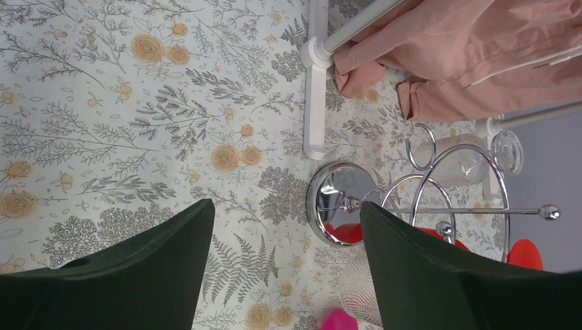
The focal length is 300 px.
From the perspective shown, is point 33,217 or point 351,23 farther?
point 351,23

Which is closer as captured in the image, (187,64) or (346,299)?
(187,64)

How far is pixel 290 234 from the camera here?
18.42 inches

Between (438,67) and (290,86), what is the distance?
239 mm

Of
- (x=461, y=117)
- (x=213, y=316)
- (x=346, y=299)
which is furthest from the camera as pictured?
(x=461, y=117)

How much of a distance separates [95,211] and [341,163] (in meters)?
0.362

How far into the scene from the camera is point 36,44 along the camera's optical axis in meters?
0.344

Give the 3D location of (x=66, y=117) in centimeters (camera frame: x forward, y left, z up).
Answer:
(35.0, 27.1, 6.0)

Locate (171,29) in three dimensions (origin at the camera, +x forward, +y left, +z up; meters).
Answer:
(0.416, 0.173, 0.197)

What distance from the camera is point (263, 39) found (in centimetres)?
48.3

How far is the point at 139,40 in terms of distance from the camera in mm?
396

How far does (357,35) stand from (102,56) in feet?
1.163

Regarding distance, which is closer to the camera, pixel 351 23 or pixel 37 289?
pixel 37 289

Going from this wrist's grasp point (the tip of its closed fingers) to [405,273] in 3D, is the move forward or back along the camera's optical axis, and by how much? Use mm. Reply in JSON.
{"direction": "back", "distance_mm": 56}

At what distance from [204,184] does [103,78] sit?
0.185 meters

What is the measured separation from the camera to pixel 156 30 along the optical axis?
407mm

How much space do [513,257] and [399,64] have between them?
1.222 ft

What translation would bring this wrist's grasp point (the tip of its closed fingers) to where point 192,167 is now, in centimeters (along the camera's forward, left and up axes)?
(26.1, 13.7, 2.0)

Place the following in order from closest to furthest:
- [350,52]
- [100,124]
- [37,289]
[37,289] → [100,124] → [350,52]

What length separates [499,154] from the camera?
33.8cm

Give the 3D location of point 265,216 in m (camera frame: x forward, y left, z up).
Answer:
(0.452, 0.041, -0.074)

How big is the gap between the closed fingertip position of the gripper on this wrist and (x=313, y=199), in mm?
333

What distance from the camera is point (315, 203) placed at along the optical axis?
0.477 metres

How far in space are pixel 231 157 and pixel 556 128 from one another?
0.839m

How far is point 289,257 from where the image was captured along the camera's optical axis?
0.462 meters

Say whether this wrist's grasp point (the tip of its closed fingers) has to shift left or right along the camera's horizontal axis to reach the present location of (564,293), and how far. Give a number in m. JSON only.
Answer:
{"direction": "right", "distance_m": 0.042}

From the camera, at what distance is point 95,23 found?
373 mm
